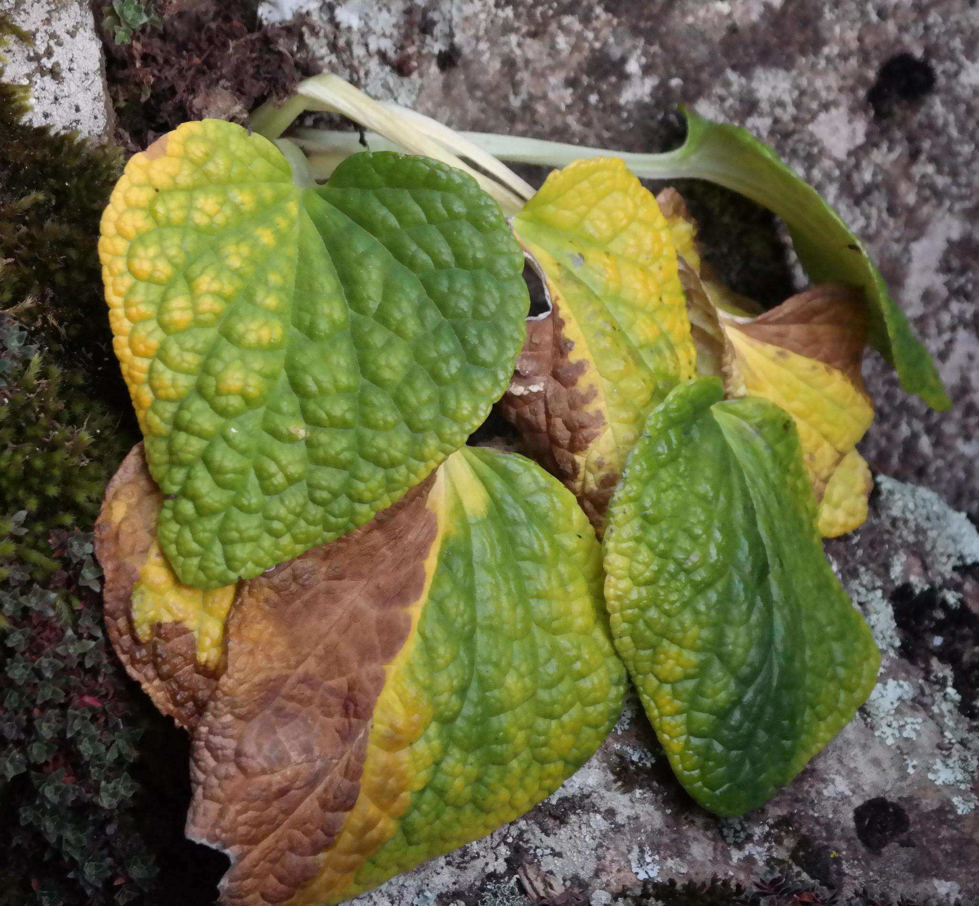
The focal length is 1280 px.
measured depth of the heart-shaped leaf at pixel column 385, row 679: 291 mm
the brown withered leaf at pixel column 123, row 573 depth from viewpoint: 282 mm
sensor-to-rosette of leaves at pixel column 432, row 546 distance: 304 mm
